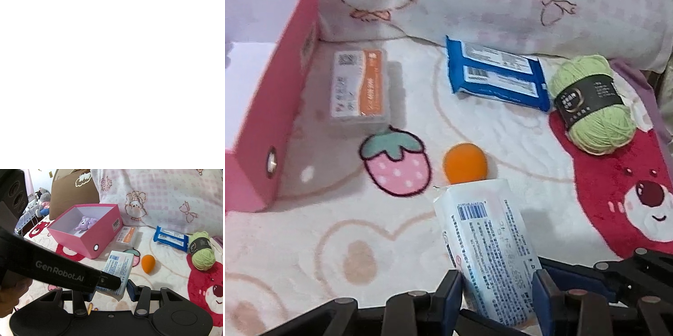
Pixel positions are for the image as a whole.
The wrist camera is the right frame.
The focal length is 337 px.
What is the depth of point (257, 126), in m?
0.18
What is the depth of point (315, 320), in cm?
7.9
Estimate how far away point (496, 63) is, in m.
0.36
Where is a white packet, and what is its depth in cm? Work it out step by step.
Pixel: (486, 247)
Edges: (455, 266), (530, 238)
Apparent size = √((530 - 455)² + (266 - 238)²) = 80 px
Real size ≈ 4.2 cm
Depth = focal length × real size / apparent size = 337 × 4.2 / 80 = 17.7 cm
